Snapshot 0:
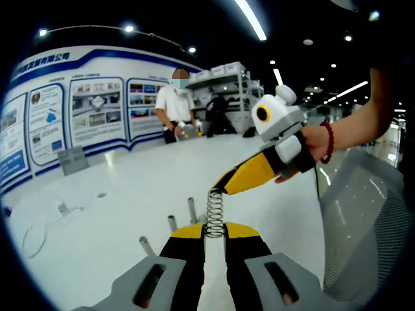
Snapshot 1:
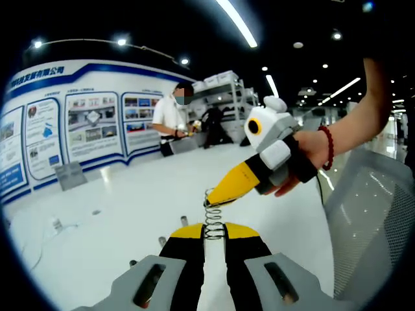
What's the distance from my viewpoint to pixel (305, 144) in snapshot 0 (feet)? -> 0.6ft.
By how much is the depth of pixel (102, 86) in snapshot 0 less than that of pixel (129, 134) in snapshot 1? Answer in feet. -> 2.1ft.
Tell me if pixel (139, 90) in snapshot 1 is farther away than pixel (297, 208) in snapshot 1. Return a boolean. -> True
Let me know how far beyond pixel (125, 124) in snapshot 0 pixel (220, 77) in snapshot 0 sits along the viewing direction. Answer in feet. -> 1.0ft.
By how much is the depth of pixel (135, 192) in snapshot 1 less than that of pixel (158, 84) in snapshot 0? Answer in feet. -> 5.8ft.
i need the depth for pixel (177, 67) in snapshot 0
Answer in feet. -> 8.4ft.
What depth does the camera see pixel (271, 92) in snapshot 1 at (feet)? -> 15.7ft.
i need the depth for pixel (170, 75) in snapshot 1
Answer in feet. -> 8.7ft.
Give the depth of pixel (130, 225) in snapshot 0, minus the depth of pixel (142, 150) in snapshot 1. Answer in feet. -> -6.6ft.
